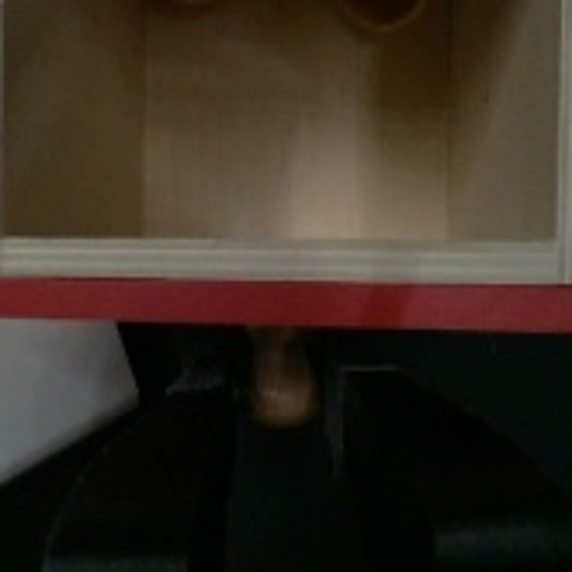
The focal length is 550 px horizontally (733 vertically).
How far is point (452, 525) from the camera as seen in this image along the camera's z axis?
2.90 inches

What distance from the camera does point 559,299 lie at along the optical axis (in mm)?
89

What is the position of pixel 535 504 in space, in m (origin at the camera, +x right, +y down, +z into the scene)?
(0.034, 0.022, 0.075)

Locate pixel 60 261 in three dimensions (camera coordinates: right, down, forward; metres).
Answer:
(-0.040, -0.003, 0.094)

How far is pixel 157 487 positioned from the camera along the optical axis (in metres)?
0.08

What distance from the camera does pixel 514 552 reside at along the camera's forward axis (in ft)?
0.24

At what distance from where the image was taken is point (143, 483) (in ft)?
0.27

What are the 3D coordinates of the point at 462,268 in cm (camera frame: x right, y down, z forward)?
(2.9, -0.2, 9.1)

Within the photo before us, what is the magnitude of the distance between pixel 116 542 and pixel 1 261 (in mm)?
47

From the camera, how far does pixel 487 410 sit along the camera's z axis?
0.620 feet

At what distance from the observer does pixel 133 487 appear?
3.18 inches

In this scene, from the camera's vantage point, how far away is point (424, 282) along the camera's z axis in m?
0.09

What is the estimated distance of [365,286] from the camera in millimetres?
92
